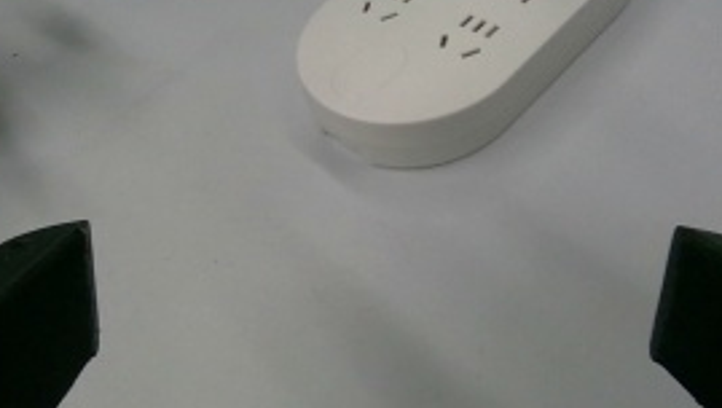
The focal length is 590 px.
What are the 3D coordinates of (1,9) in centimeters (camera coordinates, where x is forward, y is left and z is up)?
(38.8, 25.4, 13.7)

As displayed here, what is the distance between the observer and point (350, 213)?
0.793ft

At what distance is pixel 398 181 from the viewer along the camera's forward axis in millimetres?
246

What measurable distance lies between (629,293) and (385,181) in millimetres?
99

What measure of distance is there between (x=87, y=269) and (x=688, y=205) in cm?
20.5

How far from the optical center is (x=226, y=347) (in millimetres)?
219

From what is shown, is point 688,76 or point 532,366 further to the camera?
point 688,76

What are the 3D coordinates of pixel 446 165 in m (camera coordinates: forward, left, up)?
(0.246, -0.035, 0.016)

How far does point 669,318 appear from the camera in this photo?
0.303 feet

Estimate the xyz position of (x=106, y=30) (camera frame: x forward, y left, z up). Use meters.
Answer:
(0.348, 0.159, 0.107)

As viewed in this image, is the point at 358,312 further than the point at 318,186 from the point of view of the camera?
No

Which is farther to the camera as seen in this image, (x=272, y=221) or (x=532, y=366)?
(x=272, y=221)

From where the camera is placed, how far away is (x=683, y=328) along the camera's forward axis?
90 millimetres

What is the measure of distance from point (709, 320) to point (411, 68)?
171mm

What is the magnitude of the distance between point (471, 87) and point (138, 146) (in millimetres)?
167

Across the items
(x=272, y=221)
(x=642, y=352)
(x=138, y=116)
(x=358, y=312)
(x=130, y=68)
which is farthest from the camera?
(x=130, y=68)

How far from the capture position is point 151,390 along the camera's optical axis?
21.5cm

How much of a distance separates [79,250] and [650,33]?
260mm

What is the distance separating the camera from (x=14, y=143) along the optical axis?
0.307 meters

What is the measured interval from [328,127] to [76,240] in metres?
0.172

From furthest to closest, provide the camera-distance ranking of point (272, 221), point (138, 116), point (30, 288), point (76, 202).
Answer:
point (138, 116)
point (76, 202)
point (272, 221)
point (30, 288)

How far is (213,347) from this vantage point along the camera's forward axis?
0.220 meters

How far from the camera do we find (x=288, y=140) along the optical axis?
0.270 meters
